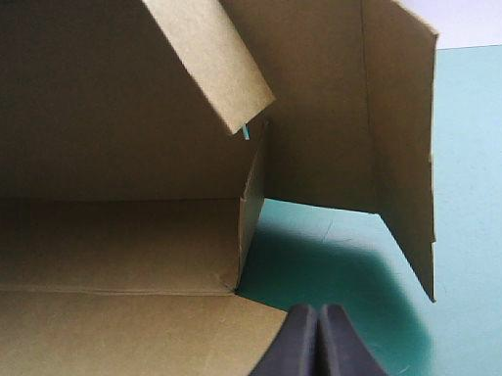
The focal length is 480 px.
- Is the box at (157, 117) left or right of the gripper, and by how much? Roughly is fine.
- 11 cm to the left.
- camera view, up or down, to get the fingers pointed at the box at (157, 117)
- Up.
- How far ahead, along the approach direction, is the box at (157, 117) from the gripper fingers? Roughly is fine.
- 25 cm.
